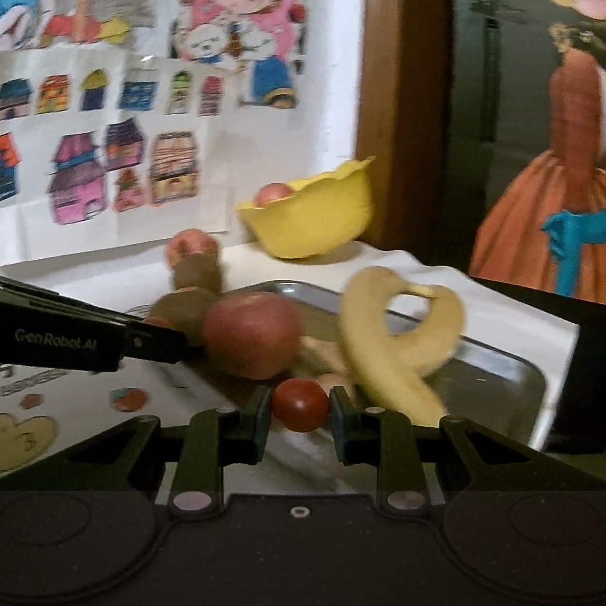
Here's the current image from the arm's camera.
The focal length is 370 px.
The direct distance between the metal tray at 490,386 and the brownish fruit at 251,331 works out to 18.6 cm.
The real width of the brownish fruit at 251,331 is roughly 6.7 cm.
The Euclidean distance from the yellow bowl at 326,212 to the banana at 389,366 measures 28.0 cm.
